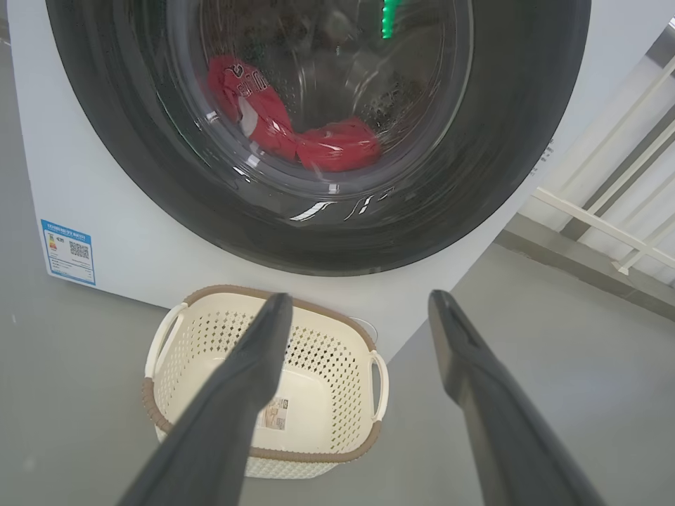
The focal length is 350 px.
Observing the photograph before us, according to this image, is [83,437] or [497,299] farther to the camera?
[497,299]

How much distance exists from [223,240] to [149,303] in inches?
10.46

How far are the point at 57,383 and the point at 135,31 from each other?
0.448 m

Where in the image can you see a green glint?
(390, 15)

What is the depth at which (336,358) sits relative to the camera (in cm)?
57.0

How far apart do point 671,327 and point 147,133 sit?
6.016ft

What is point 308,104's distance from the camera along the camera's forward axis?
0.449 meters

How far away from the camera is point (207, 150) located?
383mm

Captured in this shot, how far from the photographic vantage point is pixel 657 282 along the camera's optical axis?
1.396 m

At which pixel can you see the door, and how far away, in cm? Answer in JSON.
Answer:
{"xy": [332, 238], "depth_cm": 41.2}

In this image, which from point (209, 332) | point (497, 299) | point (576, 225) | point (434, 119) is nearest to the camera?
point (434, 119)

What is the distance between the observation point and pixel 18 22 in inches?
12.63

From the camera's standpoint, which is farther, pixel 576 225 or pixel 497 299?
pixel 576 225

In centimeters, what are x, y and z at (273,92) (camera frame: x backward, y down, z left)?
(-44.1, -20.5, 8.2)

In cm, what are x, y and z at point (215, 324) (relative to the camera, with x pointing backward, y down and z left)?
(-53.4, 10.7, 18.2)

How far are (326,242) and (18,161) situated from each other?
2.384ft

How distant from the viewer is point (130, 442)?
453mm

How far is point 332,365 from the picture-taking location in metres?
0.577

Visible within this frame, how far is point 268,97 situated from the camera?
1.445 ft
